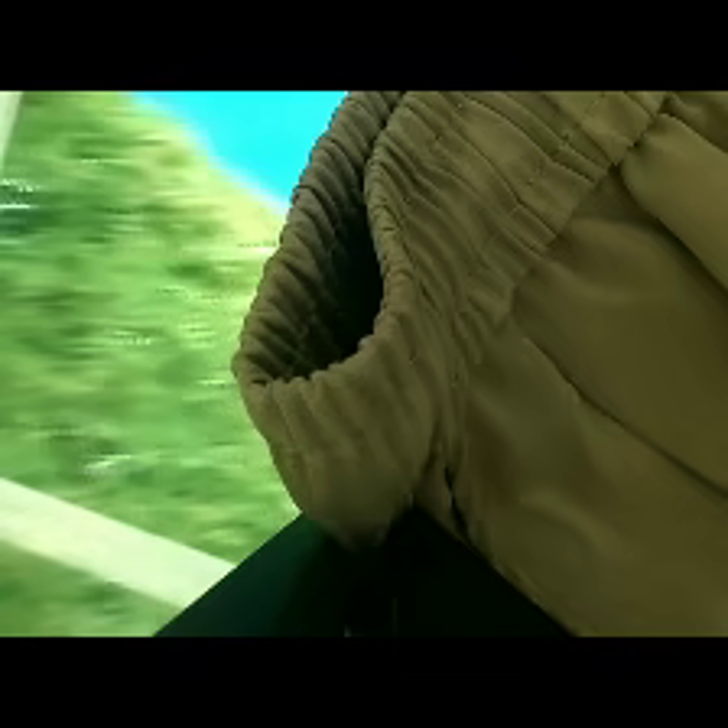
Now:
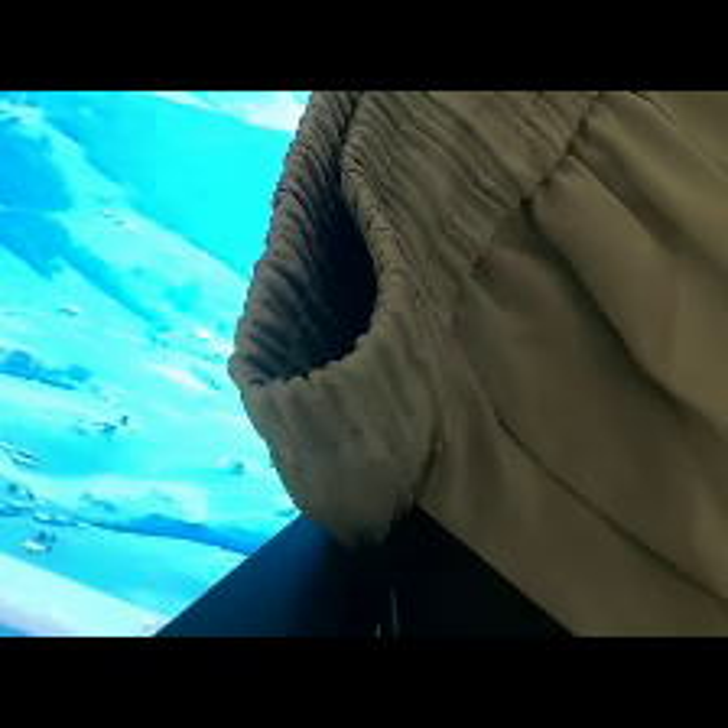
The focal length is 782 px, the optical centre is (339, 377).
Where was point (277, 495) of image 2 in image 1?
hidden
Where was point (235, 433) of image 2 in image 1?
hidden
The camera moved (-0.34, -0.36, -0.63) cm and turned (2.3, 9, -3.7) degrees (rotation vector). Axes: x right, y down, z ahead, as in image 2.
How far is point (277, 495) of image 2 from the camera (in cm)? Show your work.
Match in image 1: hidden, so can't triangulate
Depth by eye ~ 28.0 cm
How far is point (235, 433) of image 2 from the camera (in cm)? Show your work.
Match in image 1: hidden, so can't triangulate
Depth by eye ~ 28.3 cm
